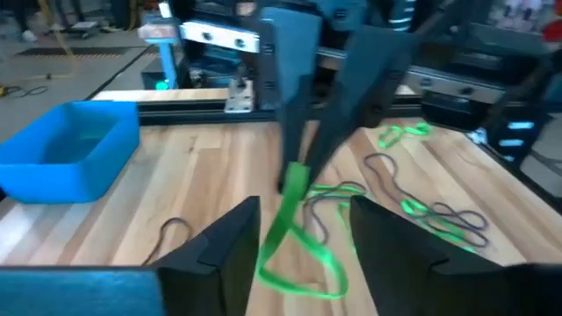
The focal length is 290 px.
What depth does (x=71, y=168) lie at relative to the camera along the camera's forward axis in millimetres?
328

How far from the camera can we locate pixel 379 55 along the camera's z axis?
12.1cm

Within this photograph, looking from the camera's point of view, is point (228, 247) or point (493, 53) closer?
point (228, 247)

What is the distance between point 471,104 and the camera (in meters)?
0.16

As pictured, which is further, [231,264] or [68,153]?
[68,153]

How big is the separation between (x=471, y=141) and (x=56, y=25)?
19.465 feet

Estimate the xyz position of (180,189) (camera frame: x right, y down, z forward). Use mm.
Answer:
(-142, 40, 395)

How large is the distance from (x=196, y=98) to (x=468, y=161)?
53.8 cm

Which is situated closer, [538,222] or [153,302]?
[153,302]

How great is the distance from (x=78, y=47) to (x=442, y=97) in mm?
5204

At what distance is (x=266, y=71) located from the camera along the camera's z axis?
144mm

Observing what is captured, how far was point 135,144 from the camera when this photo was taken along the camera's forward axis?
0.48m

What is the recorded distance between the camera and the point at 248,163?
0.45m

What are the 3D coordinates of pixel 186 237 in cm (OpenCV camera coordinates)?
(-11.1, 8.9, 32.7)

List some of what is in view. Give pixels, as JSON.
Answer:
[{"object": "green rubber band", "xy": [290, 233]}]

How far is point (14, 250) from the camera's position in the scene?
1.014 feet

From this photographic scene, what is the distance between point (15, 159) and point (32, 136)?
45 mm

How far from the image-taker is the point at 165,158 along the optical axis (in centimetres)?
45.4
